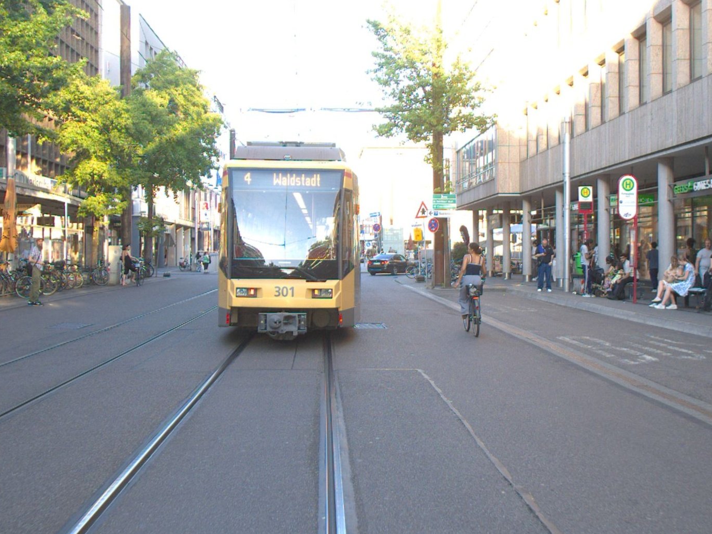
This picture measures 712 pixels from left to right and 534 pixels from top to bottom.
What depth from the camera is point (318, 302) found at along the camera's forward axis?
42.6 ft

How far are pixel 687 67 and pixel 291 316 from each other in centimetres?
1370

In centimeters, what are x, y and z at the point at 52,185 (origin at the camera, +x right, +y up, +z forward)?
(-1381, 352, 3811)

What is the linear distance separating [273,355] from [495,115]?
24.7m

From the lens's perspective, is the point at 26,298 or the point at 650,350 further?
the point at 26,298

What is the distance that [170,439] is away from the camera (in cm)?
706

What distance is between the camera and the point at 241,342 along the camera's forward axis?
48.6 feet

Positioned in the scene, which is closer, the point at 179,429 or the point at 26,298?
the point at 179,429

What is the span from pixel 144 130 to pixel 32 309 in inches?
541

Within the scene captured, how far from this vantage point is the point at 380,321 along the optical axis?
62.0ft

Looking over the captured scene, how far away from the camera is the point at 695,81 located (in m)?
20.2

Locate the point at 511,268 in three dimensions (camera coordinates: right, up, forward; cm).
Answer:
(987, -5, 5297)

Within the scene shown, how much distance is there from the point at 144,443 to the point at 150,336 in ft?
30.3

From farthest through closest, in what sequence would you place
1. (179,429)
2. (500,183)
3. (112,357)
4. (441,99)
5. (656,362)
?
(500,183), (441,99), (112,357), (656,362), (179,429)

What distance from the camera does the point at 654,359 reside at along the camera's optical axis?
12436 mm

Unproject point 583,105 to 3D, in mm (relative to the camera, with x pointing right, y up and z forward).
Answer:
(8099, 5467, 29514)

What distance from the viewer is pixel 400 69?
3543 centimetres

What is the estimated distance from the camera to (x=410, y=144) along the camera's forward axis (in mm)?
36200

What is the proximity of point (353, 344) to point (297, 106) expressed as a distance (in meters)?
24.4

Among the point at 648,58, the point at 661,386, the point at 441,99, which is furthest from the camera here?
the point at 441,99

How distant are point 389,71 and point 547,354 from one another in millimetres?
24097

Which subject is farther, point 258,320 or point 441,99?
point 441,99

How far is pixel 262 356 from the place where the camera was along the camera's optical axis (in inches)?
501
